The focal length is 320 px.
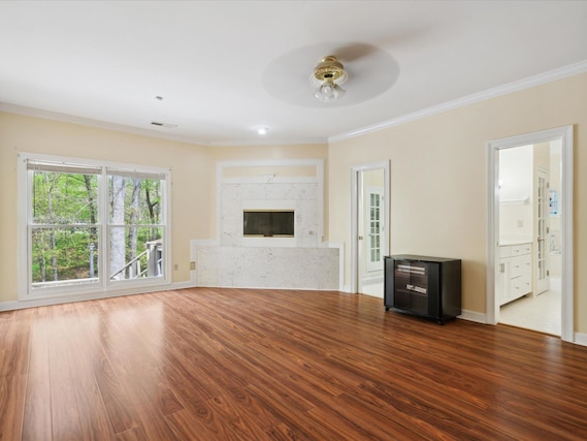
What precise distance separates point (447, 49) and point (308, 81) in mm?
1322

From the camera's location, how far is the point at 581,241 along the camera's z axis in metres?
3.14

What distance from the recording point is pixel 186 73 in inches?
132

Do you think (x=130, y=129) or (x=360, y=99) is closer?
(x=360, y=99)

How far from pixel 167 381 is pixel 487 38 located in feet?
12.2

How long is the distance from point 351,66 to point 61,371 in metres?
3.68

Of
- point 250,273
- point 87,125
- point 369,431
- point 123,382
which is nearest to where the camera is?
point 369,431

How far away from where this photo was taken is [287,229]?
19.3 feet

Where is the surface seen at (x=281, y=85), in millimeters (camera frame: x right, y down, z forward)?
(-140, -1503, 3582)

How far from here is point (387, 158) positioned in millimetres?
4920

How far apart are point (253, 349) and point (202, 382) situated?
27.2 inches

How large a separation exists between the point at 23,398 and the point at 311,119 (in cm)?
428

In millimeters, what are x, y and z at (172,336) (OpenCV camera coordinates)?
(-1257, 1201, 3337)

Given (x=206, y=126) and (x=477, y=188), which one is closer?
(x=477, y=188)

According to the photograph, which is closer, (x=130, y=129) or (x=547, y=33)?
(x=547, y=33)

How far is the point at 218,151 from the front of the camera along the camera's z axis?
6.10 metres

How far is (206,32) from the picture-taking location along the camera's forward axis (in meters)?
2.62

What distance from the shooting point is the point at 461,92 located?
3799 millimetres

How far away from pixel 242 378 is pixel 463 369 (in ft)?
5.79

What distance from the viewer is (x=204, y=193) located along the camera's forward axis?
238 inches

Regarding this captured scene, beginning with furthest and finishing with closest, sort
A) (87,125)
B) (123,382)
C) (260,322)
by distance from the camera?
(87,125)
(260,322)
(123,382)

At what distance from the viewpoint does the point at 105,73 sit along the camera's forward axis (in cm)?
334

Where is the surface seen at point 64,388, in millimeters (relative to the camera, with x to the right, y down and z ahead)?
(-1640, 1203, 2287)
